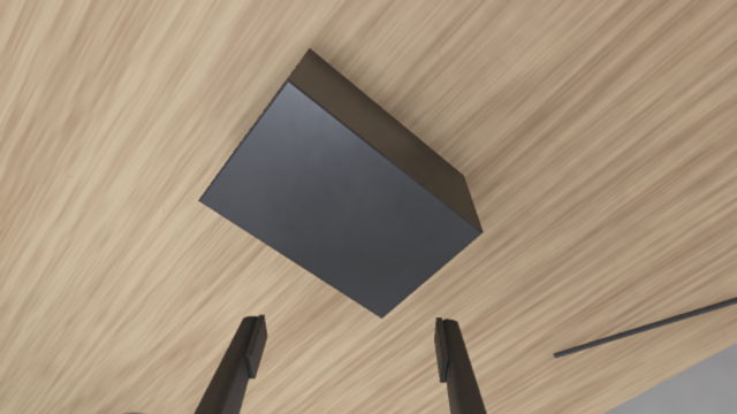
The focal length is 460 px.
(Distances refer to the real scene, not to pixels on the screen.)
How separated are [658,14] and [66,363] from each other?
41.1cm

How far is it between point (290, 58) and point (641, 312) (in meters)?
0.256

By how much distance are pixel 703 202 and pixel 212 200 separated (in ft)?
0.818

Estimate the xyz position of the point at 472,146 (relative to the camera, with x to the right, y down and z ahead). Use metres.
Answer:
(0.053, -0.031, 0.231)

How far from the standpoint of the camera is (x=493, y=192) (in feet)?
0.801

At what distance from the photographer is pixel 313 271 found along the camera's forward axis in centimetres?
20.4

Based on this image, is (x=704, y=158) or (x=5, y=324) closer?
(x=704, y=158)

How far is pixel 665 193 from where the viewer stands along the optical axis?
0.793ft

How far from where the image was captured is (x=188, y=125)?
0.230 meters

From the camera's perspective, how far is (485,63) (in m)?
0.211

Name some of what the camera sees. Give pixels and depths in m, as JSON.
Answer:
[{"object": "box", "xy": [344, 190], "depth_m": 0.183}]

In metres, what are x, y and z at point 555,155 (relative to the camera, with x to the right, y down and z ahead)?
(0.095, -0.026, 0.233)

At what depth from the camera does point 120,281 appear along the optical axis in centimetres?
28.3

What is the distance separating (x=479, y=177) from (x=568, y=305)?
109 millimetres

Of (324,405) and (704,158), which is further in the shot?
(324,405)

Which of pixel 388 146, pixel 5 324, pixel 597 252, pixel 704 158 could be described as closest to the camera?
pixel 388 146

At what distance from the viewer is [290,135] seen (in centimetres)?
17.2

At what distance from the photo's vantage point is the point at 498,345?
0.990 ft
